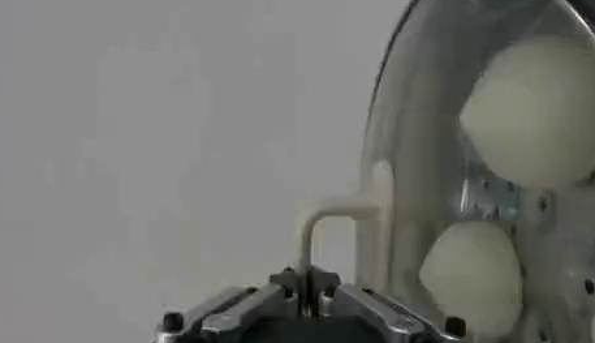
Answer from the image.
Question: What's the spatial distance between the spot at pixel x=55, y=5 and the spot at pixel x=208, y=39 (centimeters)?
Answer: 15.5 centimeters

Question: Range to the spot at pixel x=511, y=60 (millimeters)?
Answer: 246 millimeters

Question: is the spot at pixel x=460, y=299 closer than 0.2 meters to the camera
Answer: no

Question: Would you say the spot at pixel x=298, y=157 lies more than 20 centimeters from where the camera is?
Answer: yes

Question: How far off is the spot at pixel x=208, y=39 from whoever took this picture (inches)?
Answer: 17.4 inches

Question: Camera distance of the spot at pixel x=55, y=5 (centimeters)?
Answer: 41.6 centimeters

